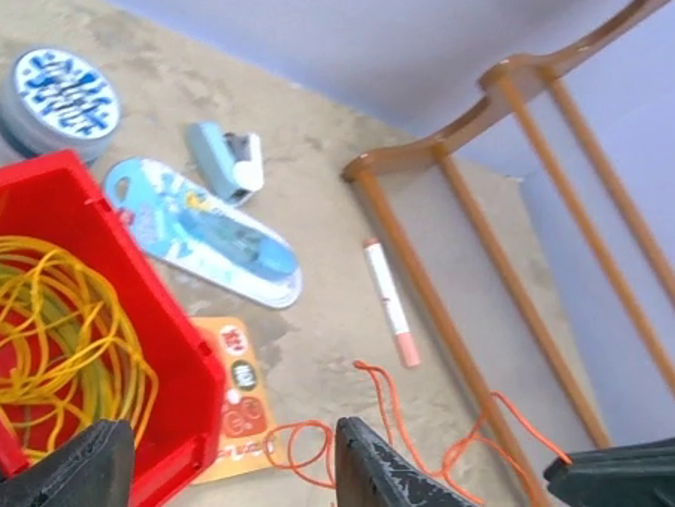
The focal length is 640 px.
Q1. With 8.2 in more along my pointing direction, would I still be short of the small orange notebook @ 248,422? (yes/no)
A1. no

